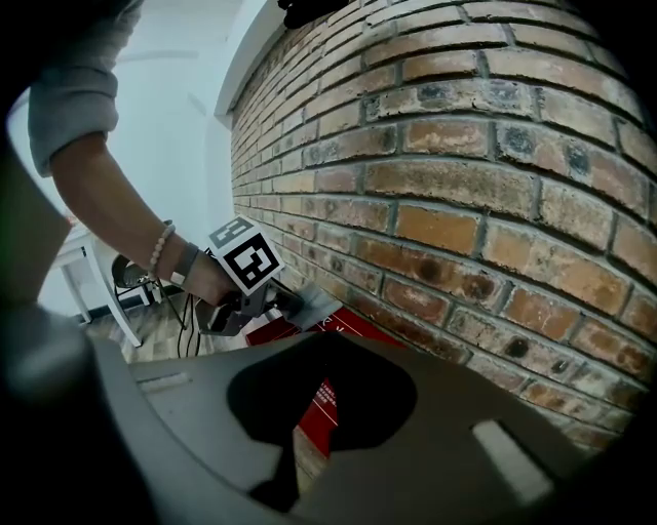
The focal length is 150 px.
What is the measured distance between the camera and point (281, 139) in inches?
15.58

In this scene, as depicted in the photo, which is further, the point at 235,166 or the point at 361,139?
the point at 235,166

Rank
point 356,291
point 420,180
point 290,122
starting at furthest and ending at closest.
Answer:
point 290,122, point 356,291, point 420,180

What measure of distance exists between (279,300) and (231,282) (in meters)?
0.083

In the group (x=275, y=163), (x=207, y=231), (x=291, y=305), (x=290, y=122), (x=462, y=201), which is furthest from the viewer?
(x=207, y=231)

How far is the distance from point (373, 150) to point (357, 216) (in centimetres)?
11.5

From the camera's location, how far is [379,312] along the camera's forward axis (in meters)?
0.281

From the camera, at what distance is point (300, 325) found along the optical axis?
27.2 centimetres

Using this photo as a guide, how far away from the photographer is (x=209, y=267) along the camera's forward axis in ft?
0.536

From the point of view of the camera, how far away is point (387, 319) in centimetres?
26.9

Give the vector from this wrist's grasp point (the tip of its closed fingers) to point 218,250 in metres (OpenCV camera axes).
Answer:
(-0.113, -0.060, 0.041)

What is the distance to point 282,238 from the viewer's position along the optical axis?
0.515 m

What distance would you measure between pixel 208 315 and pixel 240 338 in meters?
0.800

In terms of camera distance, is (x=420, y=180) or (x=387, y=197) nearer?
(x=420, y=180)

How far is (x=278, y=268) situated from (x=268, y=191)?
0.448 m

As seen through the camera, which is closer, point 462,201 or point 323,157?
point 462,201

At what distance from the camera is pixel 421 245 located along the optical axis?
199mm

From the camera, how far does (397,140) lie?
0.182m

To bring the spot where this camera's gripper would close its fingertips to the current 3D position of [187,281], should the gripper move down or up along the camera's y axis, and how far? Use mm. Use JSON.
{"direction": "up", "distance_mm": 24}

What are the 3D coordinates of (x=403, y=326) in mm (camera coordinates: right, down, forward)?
(134, 124, 246)

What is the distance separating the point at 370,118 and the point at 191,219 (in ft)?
4.438

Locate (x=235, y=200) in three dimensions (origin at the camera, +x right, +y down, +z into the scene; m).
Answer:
(-0.677, -0.413, 0.993)

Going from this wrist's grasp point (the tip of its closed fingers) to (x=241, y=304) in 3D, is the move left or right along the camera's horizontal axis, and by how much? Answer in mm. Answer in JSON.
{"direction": "left", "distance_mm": 100}

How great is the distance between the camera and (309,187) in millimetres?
350

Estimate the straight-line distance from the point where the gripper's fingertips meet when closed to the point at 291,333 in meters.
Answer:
0.183

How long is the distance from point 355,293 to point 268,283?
0.184 m

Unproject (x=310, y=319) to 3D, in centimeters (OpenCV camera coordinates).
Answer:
(-3.4, 11.9, 28.2)
